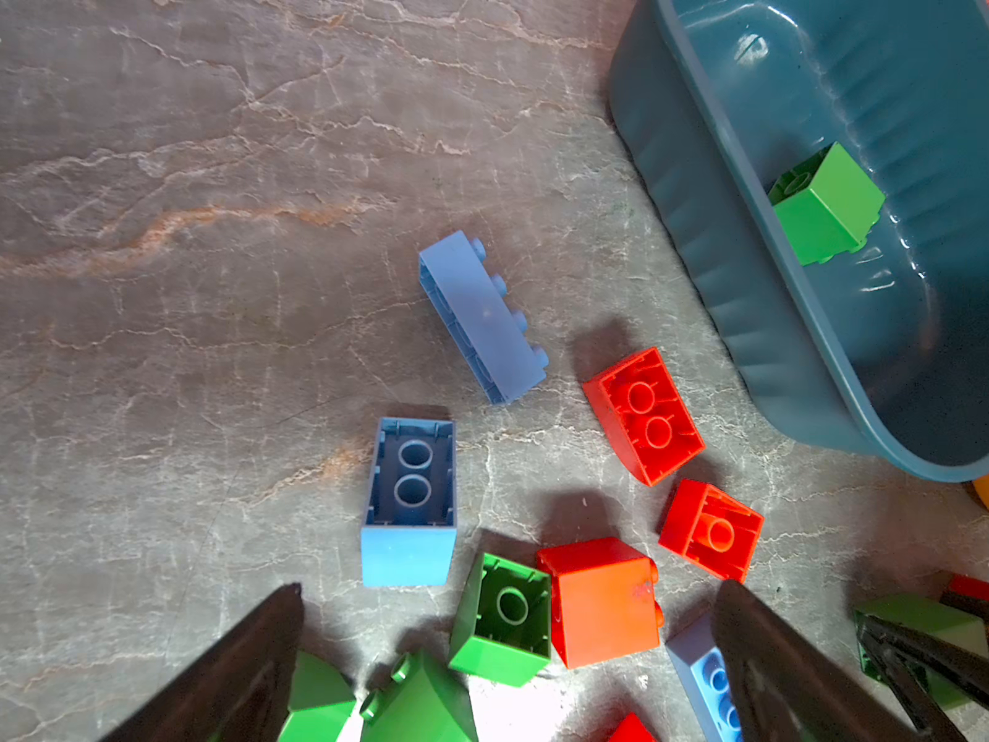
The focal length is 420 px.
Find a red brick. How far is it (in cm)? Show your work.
Location: (603, 600)
Endpoints: (552, 610), (654, 590)
Apparent size = √((654 - 552)² + (610 - 590)²) = 104 px
Physical size ≈ 4.1 cm
Distance from the camera = focal length · physical size / apparent size = 420 · 4.1 / 104 = 16.6 cm
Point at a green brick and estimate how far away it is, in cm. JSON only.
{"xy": [503, 616], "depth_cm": 15.9}
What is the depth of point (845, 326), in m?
0.23
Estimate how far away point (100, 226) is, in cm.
16.4
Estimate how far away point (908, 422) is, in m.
0.20
